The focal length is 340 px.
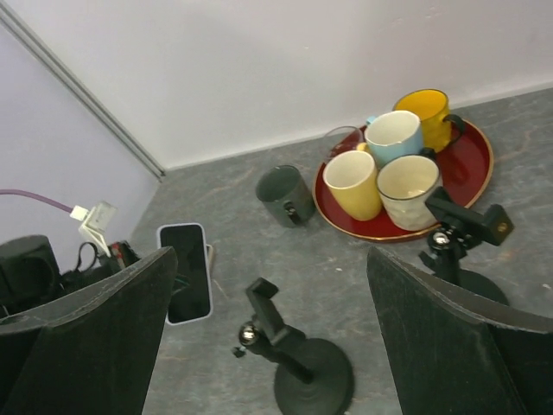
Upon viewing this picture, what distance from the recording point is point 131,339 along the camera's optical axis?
4.12 inches

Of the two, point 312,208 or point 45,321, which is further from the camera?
point 312,208

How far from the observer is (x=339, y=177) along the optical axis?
536 millimetres

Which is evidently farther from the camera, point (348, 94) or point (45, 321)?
point (348, 94)

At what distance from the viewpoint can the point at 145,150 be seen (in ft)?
3.411

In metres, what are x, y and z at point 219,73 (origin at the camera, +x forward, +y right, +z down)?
(0.766, -0.127, -0.305)

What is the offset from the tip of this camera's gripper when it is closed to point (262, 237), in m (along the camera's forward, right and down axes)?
(0.525, -0.023, 0.037)

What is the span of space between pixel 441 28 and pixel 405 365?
65.0 centimetres

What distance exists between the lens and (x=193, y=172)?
0.962 m

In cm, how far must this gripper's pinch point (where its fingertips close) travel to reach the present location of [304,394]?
36.3

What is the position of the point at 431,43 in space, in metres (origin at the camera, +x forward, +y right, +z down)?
(0.608, 0.285, -0.299)

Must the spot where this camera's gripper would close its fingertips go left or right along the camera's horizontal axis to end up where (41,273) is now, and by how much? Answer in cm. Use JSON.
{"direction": "left", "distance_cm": 26.7}

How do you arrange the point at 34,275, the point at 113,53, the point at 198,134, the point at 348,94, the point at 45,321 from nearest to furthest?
1. the point at 45,321
2. the point at 34,275
3. the point at 348,94
4. the point at 113,53
5. the point at 198,134

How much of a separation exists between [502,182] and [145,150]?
3.036ft

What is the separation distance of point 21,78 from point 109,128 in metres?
0.226

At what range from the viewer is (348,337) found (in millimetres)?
471

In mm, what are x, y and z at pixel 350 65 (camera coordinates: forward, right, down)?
(676, 152, -287)

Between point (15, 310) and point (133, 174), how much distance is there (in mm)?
706

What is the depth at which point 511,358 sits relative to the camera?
60 millimetres

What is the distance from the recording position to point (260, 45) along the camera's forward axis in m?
0.689

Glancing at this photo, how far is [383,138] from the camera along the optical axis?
539mm

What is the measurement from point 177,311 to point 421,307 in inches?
18.84

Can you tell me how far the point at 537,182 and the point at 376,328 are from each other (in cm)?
31.5

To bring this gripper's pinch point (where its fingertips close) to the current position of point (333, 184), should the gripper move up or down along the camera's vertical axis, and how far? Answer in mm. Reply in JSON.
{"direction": "up", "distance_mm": 58}

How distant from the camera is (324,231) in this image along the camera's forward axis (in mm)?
611

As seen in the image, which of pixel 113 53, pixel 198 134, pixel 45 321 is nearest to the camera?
pixel 45 321

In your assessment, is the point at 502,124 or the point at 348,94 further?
the point at 348,94
